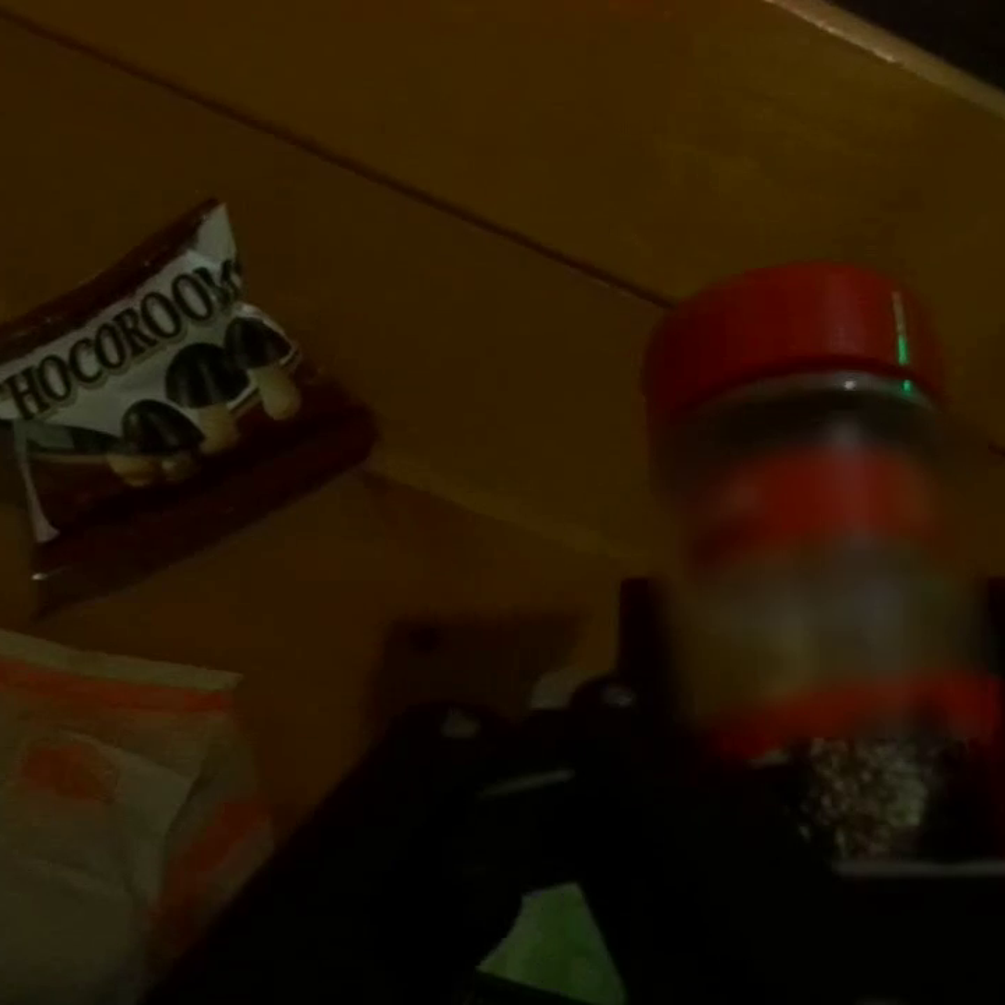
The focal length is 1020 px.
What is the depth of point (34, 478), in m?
0.276
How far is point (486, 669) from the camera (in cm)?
33.0
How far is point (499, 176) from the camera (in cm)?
27.6
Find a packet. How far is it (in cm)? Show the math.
Position in the image: (175, 413)
Edge pixels: (51, 300), (192, 549)
Apparent span = sqrt((192 - 51)^2 + (549 - 300)^2) = 286 px
True span: about 8.0 cm
Distance = focal length * true span / apparent span = 1020 * 8.0 / 286 = 28.5 cm
